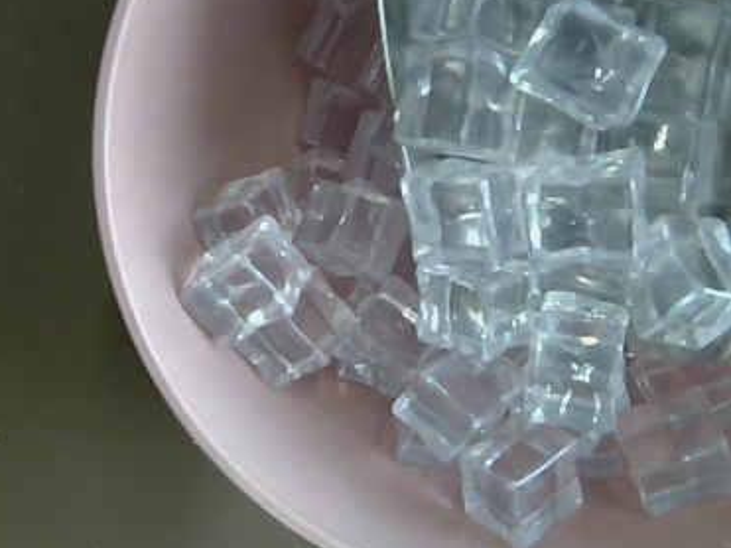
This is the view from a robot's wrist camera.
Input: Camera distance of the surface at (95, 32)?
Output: about 287 mm
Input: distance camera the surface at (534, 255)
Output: about 212 mm
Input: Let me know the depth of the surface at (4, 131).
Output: about 291 mm
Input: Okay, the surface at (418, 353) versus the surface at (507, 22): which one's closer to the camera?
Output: the surface at (507, 22)
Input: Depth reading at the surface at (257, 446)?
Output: about 221 mm
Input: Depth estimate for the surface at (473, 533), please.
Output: about 235 mm
